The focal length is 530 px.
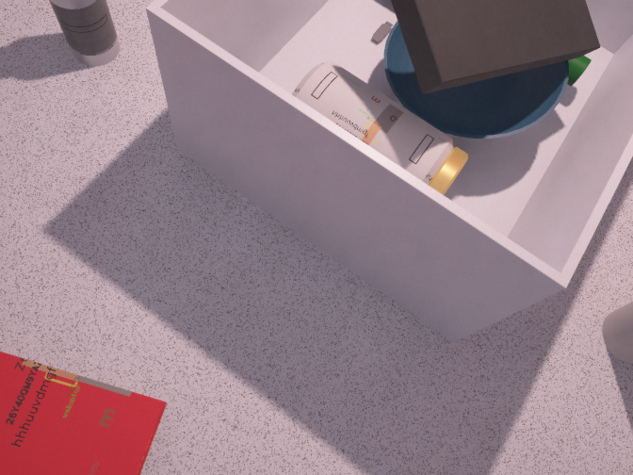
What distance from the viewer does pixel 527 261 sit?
0.970 ft

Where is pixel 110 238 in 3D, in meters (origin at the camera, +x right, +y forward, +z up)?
(-0.174, 0.444, -0.001)

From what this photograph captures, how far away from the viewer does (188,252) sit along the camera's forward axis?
1.472ft

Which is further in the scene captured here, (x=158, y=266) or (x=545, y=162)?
(x=545, y=162)

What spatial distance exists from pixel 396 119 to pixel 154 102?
23.3 cm

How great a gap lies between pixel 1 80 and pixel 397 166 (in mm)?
396

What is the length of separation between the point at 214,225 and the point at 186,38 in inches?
6.94

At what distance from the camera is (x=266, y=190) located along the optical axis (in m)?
0.43

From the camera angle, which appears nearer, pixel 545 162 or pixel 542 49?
pixel 542 49

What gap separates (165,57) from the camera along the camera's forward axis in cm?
36.0

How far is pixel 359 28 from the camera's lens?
21.99 inches

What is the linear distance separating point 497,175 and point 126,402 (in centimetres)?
38.6

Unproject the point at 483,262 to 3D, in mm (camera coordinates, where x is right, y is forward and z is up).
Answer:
(102, 323, -15)

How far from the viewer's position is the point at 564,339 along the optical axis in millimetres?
464

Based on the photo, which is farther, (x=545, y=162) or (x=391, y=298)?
(x=545, y=162)

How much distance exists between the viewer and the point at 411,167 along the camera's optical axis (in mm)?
408

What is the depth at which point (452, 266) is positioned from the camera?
1.144 ft

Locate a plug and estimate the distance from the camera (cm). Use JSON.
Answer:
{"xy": [381, 32], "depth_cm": 55.4}
